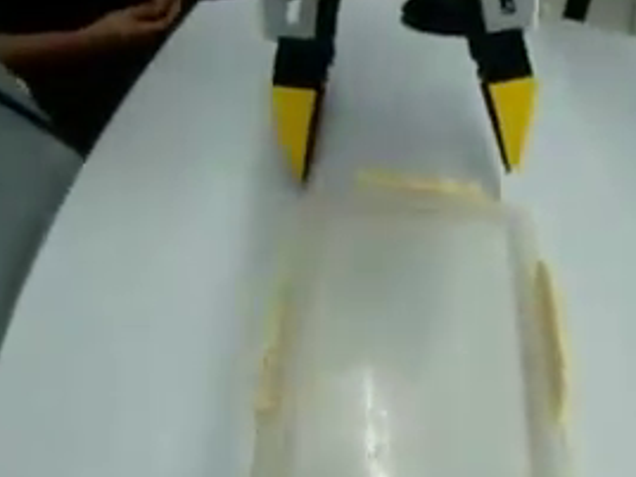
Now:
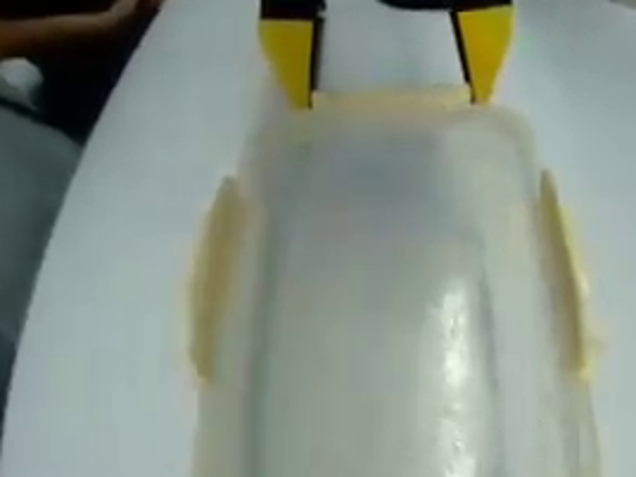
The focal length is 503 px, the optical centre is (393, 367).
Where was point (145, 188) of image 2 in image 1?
[146, 202]
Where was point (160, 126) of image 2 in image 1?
[166, 142]
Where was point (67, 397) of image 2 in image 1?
[41, 421]
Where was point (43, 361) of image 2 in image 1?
[20, 380]
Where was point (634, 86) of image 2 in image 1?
out of view
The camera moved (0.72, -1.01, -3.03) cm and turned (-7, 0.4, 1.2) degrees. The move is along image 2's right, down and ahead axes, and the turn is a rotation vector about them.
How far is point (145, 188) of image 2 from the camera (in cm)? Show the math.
Match in image 1: (146, 202)
Lens distortion: too large to triangulate
Depth by eye: about 25.5 cm
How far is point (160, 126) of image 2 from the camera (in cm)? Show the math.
Match in image 1: (166, 142)
Lens distortion: too large to triangulate
Depth by eye: about 27.4 cm
